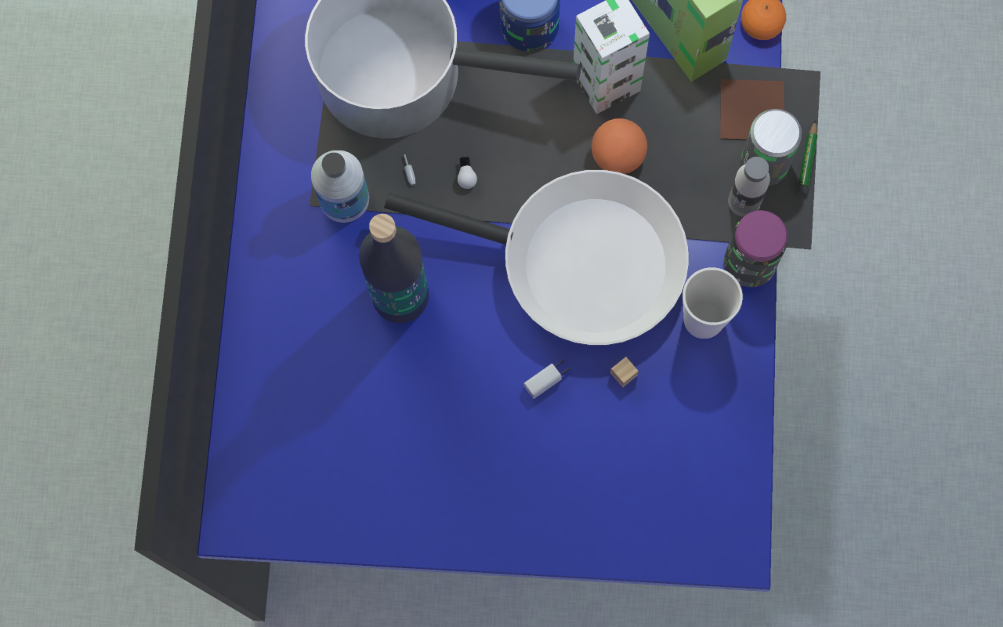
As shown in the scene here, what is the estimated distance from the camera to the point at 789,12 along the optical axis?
334.2 cm

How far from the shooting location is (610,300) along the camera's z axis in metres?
2.31

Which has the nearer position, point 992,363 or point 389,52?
point 389,52

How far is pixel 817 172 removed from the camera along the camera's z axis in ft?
10.69

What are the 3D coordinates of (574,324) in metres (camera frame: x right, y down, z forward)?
(0.097, 0.015, 2.300)

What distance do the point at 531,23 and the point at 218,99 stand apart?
446mm

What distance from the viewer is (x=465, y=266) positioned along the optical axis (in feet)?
7.64

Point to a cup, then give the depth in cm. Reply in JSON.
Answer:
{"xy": [710, 302], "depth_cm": 230.5}

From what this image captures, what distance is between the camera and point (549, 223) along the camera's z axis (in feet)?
7.67

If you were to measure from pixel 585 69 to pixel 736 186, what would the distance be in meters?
0.25

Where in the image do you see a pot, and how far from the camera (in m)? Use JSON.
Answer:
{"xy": [398, 63], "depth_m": 2.401}

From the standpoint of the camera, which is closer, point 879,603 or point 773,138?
point 773,138

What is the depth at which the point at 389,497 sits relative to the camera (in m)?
2.25

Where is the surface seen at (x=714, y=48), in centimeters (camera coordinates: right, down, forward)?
(28.3, -35.2, 232.2)

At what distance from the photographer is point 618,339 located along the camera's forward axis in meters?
2.25

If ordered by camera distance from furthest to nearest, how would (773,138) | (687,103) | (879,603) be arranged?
(879,603)
(687,103)
(773,138)

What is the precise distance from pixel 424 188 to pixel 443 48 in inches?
8.00

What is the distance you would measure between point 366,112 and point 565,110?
11.15 inches

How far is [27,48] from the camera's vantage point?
10.977 feet
